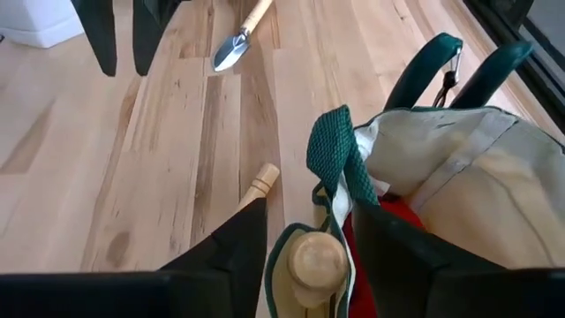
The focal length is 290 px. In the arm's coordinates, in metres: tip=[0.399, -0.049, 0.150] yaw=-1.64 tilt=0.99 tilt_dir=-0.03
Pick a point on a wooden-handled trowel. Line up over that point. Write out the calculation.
Wooden-handled trowel: at (234, 47)
Spot straight below the gripper: (309, 292)
Gap right in the picture ≈ -0.096 m
Gap up in the picture ≈ 0.316 m
Picture right, in the arm's axes = (cos(yaw), sin(yaw)) = (cos(-1.64), sin(-1.64)) = (-0.069, -0.998)
Picture up, in the arm's axes = (-sin(yaw), cos(yaw)) = (0.998, -0.069)
Move = gap right × picture right + gap up × picture up = -0.096 × (-0.069, -0.998) + 0.316 × (0.998, -0.069) = (0.322, 0.074) m
Goal = tip + move = (0.399, -0.049) + (0.322, 0.074) = (0.721, 0.025) m
Length of the move = √(0.322² + 0.074²) = 0.330 m
Lined up already (within 0.02 m)? 0.330 ≥ 0.02, so no
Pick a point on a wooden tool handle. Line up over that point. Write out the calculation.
Wooden tool handle: at (256, 18)
Spot straight below the gripper: (309, 292)
Gap right in the picture ≈ -0.067 m
Gap up in the picture ≈ 0.374 m
Picture right, in the arm's axes = (cos(yaw), sin(yaw)) = (cos(-1.64), sin(-1.64)) = (-0.069, -0.998)
Picture up, in the arm's axes = (-sin(yaw), cos(yaw)) = (0.998, -0.069)
Move = gap right × picture right + gap up × picture up = -0.067 × (-0.069, -0.998) + 0.374 × (0.998, -0.069) = (0.378, 0.041) m
Goal = tip + move = (0.399, -0.049) + (0.378, 0.041) = (0.777, -0.008) m
Length of the move = √(0.378² + 0.041²) = 0.380 m
Lined up already (within 0.02 m)? 0.380 ≥ 0.02, so no
